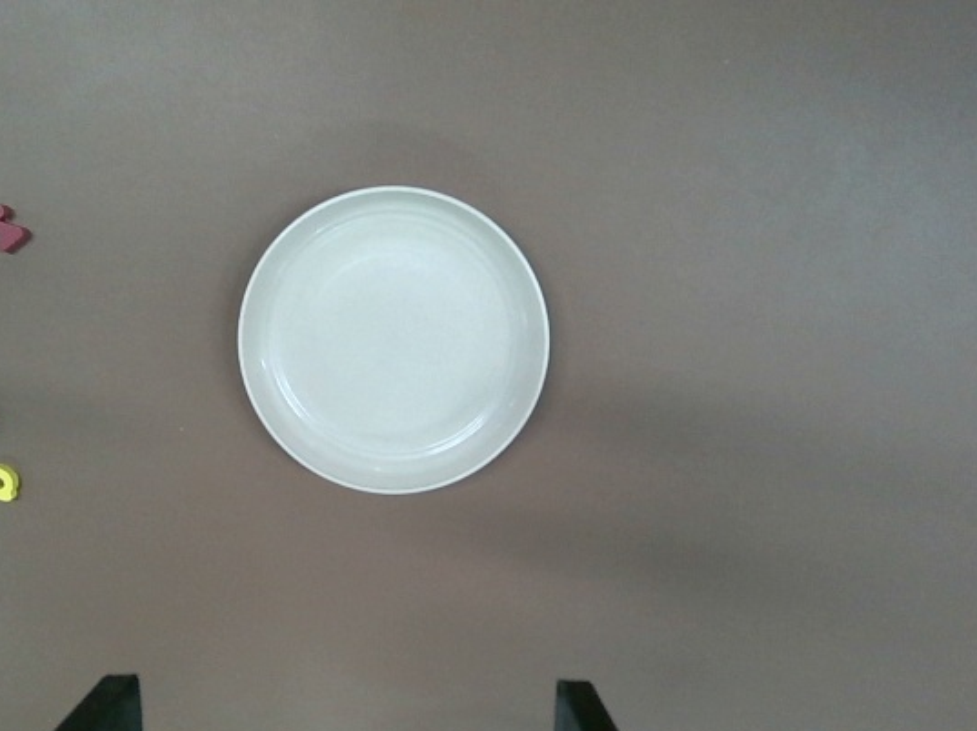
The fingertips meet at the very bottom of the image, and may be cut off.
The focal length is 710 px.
how do i move the hand so it points straight at the beige plate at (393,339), left/right and up/down
Use centimeters. 0.9 cm to the right, then 9.0 cm up
